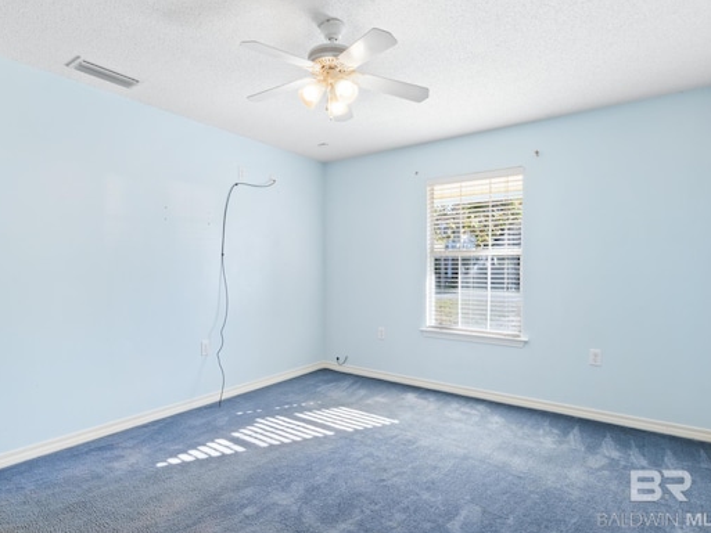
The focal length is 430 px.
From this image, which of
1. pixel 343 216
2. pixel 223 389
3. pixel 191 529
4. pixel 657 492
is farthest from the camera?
pixel 343 216

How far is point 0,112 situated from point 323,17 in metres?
1.98

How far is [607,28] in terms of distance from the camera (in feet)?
7.38

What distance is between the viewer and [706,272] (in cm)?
302

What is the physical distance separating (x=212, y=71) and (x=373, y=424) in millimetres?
2674

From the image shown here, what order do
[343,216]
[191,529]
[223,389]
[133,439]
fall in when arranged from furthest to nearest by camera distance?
[343,216]
[223,389]
[133,439]
[191,529]

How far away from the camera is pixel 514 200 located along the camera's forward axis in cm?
379

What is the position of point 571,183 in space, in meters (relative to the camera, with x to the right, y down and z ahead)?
(1.69, -0.65, 3.49)

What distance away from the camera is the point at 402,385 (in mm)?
4301

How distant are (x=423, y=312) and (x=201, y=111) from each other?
2688mm

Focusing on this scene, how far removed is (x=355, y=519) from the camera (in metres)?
2.02

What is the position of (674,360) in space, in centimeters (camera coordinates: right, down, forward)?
(219, 65, 311)

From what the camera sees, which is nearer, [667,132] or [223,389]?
[667,132]

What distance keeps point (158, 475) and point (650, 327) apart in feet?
11.1

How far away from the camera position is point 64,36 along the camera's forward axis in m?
2.19

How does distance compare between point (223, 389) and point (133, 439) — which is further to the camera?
point (223, 389)

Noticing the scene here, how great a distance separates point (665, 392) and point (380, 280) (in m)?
2.48

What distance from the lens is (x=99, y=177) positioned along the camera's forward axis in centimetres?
286

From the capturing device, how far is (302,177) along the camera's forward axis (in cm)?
467

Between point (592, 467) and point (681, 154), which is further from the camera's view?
point (681, 154)

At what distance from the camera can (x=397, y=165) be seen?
443 cm

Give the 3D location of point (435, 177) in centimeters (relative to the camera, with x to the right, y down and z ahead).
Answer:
(76, -85, 417)

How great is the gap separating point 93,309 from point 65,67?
1.55 m
